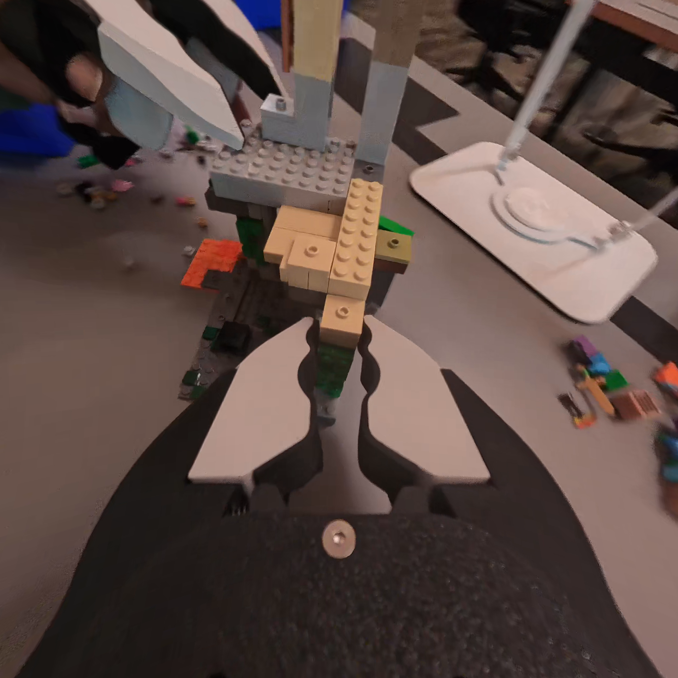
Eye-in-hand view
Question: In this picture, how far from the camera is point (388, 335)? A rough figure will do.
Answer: 11cm

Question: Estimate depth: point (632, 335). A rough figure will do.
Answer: 24cm

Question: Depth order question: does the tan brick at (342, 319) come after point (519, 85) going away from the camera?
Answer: no

